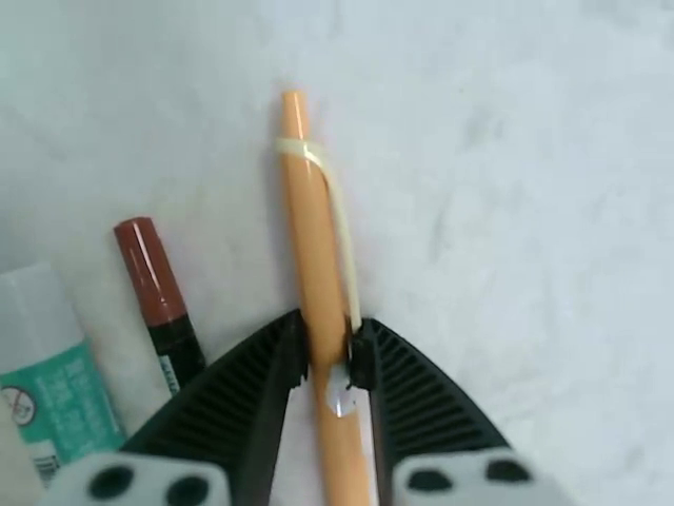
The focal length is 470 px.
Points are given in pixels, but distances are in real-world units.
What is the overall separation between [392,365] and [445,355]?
29 mm

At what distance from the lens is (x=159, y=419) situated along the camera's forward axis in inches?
3.45

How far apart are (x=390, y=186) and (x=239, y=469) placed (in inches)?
2.91

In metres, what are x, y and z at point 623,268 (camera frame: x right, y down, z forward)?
(0.073, 0.004, 0.127)

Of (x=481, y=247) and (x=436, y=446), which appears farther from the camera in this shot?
(x=481, y=247)

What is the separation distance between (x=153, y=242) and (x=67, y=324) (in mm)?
28

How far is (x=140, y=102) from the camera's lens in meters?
0.115

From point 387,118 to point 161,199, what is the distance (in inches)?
2.36

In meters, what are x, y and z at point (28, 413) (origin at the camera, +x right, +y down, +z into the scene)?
(-0.073, 0.037, 0.108)

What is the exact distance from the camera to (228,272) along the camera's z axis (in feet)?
0.404

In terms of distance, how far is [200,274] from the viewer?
0.403 ft

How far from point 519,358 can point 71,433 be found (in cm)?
11.4

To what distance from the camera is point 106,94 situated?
0.115m

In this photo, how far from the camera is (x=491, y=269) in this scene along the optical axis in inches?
4.95

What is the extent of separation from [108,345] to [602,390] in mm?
134

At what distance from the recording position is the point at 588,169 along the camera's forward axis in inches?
4.82

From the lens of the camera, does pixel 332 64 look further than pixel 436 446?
Yes

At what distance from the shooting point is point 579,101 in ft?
0.392

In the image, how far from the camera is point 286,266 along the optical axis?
0.124 meters

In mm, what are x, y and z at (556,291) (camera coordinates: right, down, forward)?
(56, 10, 127)
